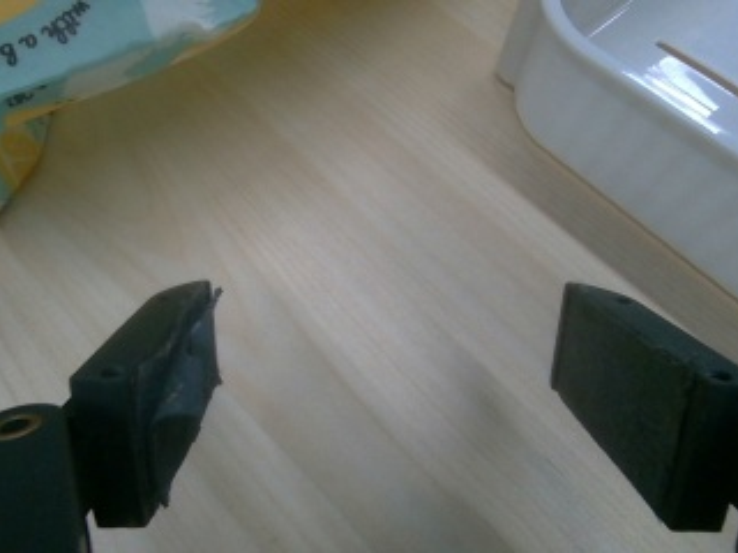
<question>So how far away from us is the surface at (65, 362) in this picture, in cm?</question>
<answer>The surface at (65, 362) sits about 11.8 centimetres away.</answer>
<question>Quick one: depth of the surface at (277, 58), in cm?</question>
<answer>Maybe 16.5 centimetres.</answer>
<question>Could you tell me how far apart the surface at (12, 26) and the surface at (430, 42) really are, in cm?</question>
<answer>Approximately 12.4 centimetres.</answer>
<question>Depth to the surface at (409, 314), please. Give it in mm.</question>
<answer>It's 132 millimetres away.</answer>
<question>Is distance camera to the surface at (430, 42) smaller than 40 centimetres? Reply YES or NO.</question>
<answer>YES</answer>
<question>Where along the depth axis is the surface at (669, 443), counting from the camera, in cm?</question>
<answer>Depth: 7.0 centimetres.</answer>
